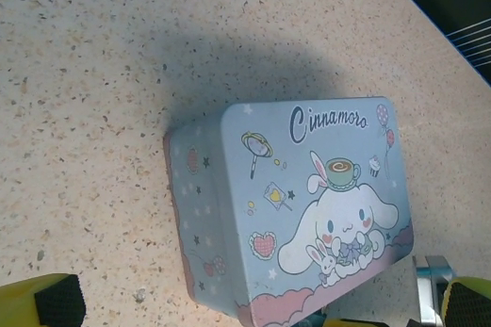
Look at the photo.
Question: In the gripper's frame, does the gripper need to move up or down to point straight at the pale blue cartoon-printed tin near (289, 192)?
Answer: For pointing at the pale blue cartoon-printed tin near (289, 192), the required vertical shift in the tool frame is down.

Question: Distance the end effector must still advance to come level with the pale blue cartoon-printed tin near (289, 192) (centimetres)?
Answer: Around 11.7 centimetres forward.

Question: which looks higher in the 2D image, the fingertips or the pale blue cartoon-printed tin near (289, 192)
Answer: The pale blue cartoon-printed tin near (289, 192) is higher in the 2D image.

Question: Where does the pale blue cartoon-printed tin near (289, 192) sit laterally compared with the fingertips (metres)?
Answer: Roughly 0.017 metres right for the pale blue cartoon-printed tin near (289, 192).

